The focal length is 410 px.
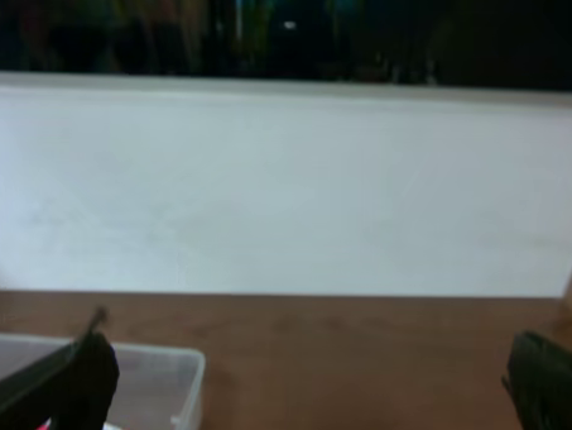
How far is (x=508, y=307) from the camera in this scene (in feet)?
2.42

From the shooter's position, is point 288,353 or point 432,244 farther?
point 432,244

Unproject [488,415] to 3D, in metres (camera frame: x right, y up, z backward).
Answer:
(0.268, -0.266, -0.525)

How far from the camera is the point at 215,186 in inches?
27.01

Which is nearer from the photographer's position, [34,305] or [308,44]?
[308,44]

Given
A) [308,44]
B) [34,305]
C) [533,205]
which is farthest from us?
[34,305]

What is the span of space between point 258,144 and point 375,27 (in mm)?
248

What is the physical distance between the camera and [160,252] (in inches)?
29.05

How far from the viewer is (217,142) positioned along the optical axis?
0.66m

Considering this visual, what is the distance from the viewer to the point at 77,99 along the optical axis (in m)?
0.64

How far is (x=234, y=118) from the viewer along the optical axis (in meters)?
0.64

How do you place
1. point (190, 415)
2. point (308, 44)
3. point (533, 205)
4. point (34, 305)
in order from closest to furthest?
point (190, 415) < point (308, 44) < point (533, 205) < point (34, 305)

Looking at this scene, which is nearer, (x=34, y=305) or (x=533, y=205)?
(x=533, y=205)

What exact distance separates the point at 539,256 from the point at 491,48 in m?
0.39

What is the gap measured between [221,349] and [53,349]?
227 mm

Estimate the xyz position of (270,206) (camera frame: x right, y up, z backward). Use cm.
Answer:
(-2.5, 1.4, -69.8)

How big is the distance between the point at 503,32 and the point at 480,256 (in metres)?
0.38

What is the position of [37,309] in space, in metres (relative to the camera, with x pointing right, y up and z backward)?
(-0.427, -0.162, -0.723)

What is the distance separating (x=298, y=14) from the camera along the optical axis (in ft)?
1.95

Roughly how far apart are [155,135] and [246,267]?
27.3 centimetres

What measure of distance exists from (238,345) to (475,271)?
0.45 m

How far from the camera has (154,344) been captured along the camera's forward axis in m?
0.65

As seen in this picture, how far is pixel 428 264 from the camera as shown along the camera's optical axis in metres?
0.74
